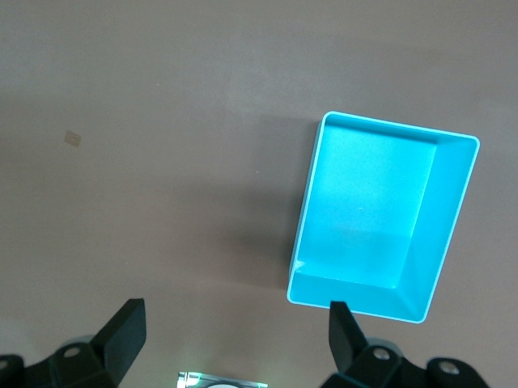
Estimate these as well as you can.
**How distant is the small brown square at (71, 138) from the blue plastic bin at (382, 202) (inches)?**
23.5

